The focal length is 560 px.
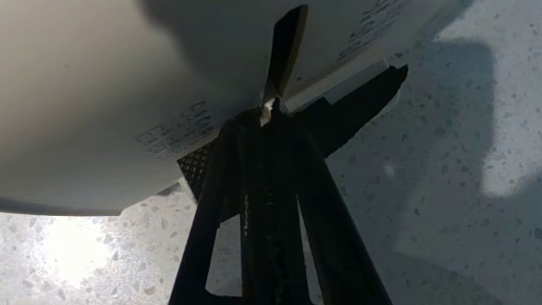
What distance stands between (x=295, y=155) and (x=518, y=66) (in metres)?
0.164

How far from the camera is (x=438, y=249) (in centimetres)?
22.8

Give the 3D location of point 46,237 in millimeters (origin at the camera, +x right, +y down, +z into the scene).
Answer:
(-89, 34, 211)

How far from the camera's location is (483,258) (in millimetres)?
230

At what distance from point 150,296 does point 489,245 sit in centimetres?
13.7

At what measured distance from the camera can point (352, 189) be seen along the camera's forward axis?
0.743 ft

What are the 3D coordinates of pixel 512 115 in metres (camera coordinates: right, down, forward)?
(0.096, -0.015, 0.234)

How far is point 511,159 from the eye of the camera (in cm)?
23.3

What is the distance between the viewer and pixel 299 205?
0.100 meters

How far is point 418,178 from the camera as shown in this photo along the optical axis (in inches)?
9.03

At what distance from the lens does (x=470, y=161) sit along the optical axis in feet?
0.761

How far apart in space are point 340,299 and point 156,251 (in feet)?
0.475

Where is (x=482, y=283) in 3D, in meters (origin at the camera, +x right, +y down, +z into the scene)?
(0.084, 0.053, 0.229)

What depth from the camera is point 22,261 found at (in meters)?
0.210

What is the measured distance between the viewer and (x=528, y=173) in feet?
0.767
